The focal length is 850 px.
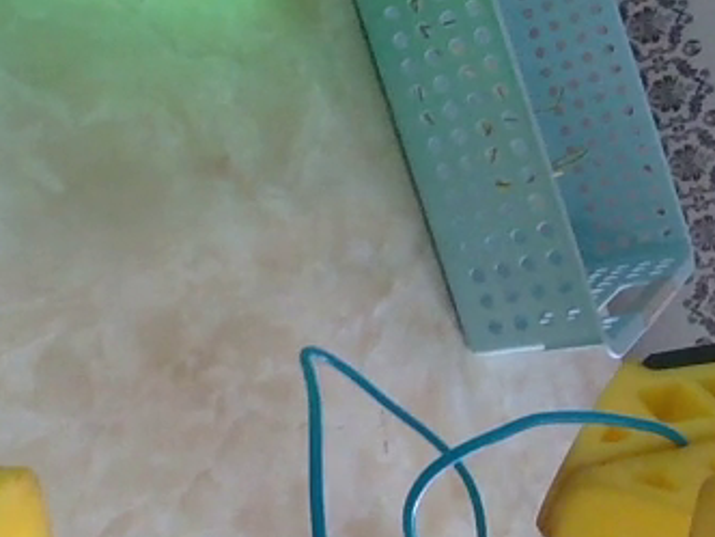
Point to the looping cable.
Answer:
(313, 501)

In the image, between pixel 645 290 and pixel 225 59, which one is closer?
pixel 225 59

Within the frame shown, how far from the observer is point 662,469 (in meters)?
0.14

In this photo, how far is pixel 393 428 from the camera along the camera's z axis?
1.353 ft

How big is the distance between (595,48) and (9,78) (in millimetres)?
429

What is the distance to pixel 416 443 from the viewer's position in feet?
1.41

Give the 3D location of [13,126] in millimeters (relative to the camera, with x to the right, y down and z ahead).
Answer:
(-115, -48, 281)

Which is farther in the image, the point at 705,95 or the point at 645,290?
the point at 705,95

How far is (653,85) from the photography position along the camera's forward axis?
27.36 inches

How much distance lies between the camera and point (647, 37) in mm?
690

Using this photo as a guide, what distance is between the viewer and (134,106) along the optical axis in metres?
0.32

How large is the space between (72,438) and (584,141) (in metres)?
0.44

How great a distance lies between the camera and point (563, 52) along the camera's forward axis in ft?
1.97

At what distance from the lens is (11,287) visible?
10.60 inches

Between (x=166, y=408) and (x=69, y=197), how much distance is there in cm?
8.2

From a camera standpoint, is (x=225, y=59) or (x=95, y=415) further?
(x=225, y=59)

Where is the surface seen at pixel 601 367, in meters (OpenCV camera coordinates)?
(0.181, 0.073, 0.633)

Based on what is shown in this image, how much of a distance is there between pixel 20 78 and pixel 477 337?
0.28 meters
